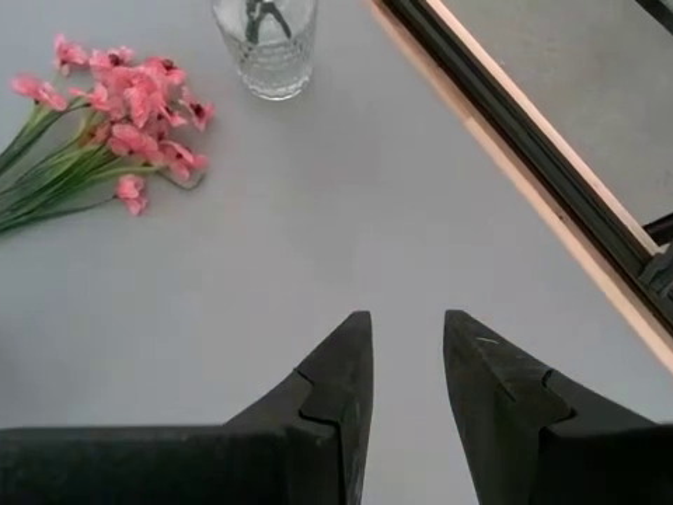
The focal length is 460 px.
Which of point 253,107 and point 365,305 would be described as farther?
point 253,107

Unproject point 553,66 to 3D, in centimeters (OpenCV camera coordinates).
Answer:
(75.7, -64.9, 152.8)

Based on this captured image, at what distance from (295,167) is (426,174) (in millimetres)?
106

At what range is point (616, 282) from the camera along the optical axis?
0.338 metres

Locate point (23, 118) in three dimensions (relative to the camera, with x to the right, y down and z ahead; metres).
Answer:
(-0.249, -0.107, 0.373)

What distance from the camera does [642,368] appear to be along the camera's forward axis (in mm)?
318

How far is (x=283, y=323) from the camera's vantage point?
0.327 meters

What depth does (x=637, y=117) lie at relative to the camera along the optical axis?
146.7 cm

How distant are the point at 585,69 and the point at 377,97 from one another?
4.933 feet

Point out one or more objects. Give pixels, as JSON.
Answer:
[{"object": "clear vase", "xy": [267, 51]}]

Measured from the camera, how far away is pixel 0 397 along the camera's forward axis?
1.020 ft

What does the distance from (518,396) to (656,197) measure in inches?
65.55

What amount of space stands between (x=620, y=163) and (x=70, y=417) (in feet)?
5.295

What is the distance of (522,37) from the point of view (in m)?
1.566

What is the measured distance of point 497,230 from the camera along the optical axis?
1.149 feet

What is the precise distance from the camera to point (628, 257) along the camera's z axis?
33.5 cm

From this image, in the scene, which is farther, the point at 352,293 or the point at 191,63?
the point at 191,63

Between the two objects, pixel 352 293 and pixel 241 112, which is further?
pixel 241 112
